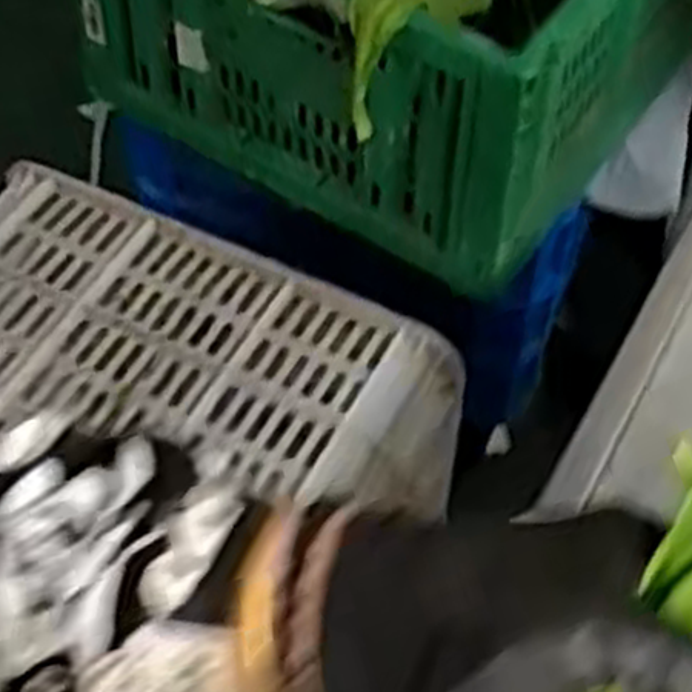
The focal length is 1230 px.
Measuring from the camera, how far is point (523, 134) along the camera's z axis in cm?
77.7

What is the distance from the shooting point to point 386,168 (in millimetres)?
900

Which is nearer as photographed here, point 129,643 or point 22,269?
point 129,643

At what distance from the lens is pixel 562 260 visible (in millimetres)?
1056

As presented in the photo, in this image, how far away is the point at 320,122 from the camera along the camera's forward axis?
0.902 meters

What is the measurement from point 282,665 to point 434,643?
4.7 centimetres

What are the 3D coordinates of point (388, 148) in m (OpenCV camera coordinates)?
(0.031, -0.143, 0.884)

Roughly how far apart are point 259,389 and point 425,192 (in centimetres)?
18.6

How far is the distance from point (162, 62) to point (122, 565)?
0.683 meters

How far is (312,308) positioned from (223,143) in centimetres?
16.9

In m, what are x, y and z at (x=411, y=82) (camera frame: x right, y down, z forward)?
(0.045, -0.178, 0.825)

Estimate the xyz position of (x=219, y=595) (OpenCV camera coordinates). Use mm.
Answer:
(-36, 71, 357)

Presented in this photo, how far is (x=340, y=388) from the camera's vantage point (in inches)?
35.41

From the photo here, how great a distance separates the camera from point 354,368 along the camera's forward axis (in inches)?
35.53

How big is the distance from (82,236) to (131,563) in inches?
25.76

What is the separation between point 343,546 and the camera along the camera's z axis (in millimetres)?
351

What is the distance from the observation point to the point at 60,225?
0.981 metres

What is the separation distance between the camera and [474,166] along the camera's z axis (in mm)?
825

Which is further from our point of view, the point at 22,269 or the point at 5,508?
the point at 22,269

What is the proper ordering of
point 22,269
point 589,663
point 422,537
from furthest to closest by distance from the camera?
1. point 22,269
2. point 422,537
3. point 589,663

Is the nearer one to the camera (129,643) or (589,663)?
(589,663)

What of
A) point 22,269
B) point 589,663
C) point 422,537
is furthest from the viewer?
point 22,269

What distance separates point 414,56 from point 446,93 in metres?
0.032
